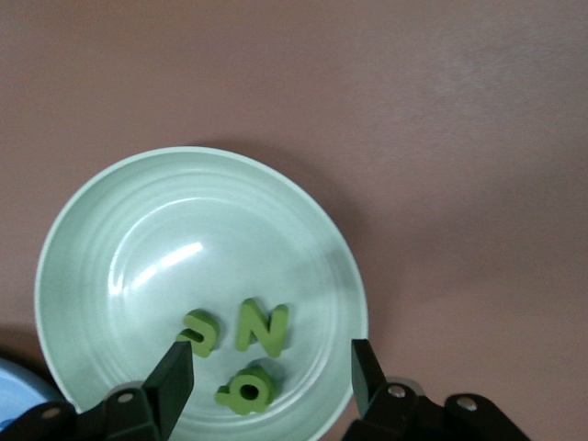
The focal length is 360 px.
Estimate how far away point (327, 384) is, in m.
0.209
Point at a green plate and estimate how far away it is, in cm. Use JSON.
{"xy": [138, 221], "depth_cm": 22.2}
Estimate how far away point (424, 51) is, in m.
0.197
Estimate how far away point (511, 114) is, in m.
0.196
